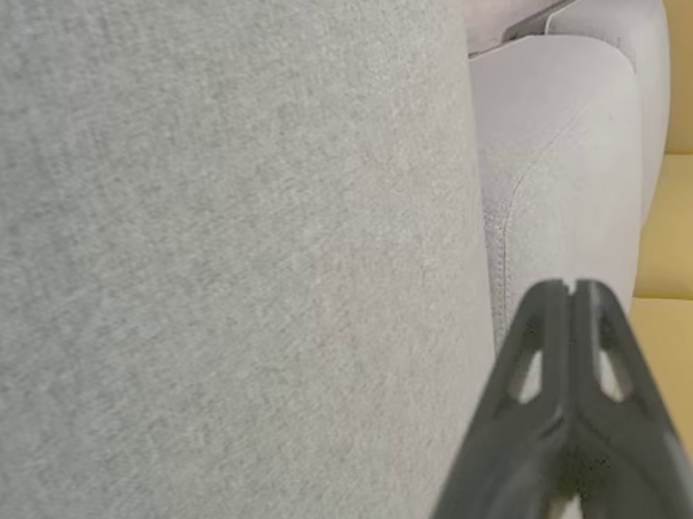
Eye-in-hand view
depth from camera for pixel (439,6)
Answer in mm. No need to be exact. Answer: approximately 346mm
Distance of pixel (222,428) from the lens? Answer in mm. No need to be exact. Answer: approximately 201mm
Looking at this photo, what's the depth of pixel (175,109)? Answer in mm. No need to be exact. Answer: approximately 182mm
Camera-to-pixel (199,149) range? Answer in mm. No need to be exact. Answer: approximately 190mm
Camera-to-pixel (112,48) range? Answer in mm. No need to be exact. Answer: approximately 167mm
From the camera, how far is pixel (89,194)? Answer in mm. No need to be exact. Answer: approximately 163mm
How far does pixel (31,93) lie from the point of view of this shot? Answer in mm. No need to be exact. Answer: approximately 151mm
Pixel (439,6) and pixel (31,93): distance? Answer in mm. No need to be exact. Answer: approximately 234mm
